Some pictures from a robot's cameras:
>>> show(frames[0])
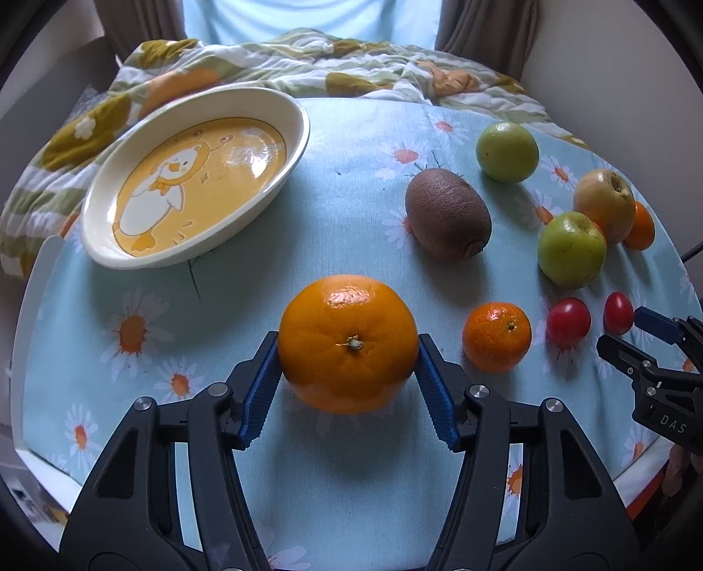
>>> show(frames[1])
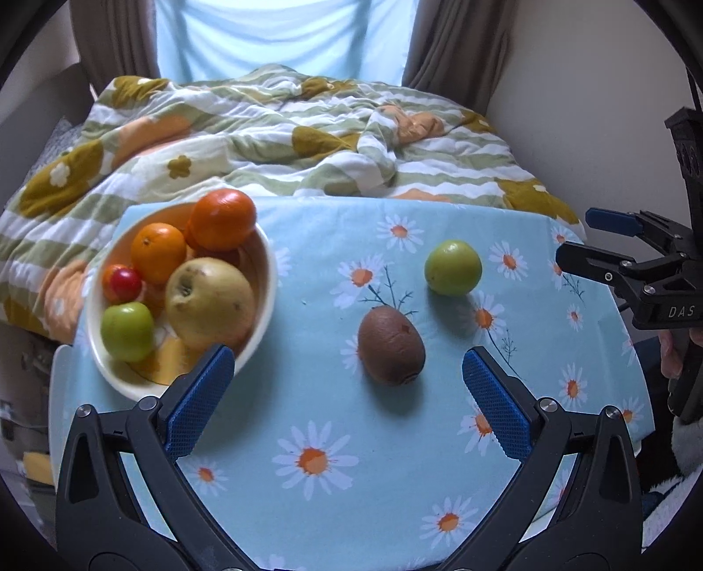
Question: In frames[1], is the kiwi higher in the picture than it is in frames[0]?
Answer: no

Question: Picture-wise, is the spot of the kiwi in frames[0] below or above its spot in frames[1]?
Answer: above

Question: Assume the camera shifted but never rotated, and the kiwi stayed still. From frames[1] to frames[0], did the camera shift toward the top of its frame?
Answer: no

